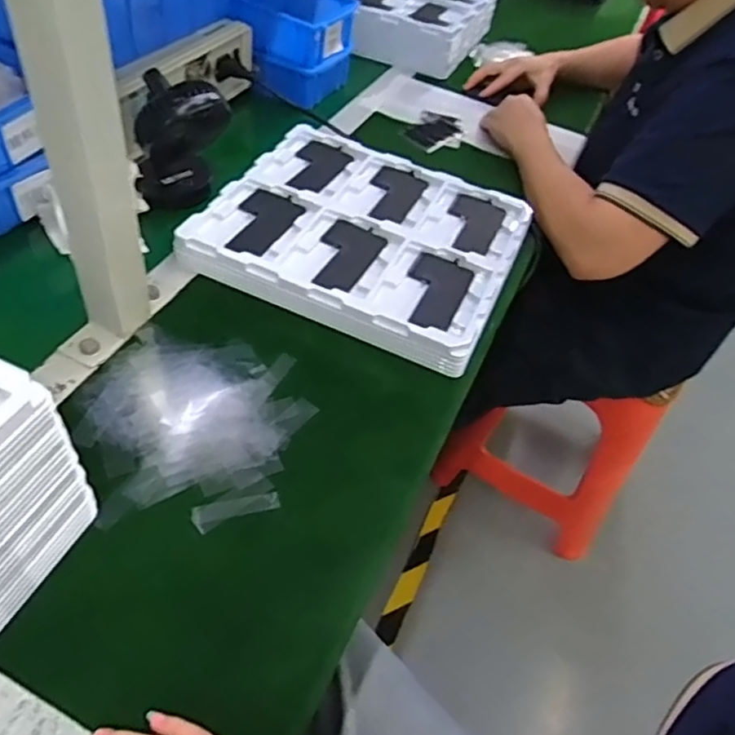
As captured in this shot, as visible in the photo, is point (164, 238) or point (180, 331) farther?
point (164, 238)

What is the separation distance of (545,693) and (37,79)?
120.8 centimetres

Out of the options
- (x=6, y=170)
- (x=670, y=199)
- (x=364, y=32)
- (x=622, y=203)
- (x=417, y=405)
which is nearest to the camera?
(x=417, y=405)

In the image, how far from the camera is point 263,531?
0.47 metres

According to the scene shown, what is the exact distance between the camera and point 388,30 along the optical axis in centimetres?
99.7

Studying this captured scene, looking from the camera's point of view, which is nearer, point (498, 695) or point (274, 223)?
point (274, 223)

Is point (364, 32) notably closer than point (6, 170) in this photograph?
No

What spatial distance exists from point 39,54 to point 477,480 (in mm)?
1105

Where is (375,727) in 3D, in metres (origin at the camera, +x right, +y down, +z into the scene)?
(0.008, 0.336, 0.601)

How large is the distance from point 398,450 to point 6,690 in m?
0.30

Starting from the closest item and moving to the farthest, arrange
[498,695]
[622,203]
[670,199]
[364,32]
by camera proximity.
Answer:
1. [622,203]
2. [670,199]
3. [364,32]
4. [498,695]

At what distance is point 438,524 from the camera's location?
1285mm

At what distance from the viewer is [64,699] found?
39.0 cm

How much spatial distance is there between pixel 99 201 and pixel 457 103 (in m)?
0.64

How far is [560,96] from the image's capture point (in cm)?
101.8

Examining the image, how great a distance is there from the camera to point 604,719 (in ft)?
3.81

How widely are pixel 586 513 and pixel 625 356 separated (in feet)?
1.43

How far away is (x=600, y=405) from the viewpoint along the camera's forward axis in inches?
40.57

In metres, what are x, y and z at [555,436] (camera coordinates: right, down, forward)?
(0.432, 0.158, 1.458)

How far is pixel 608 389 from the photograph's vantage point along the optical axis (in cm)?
99.1

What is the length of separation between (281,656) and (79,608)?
136 millimetres

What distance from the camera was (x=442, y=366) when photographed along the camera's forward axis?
1.963ft

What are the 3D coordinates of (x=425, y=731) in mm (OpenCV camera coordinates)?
(54, 338, 598)
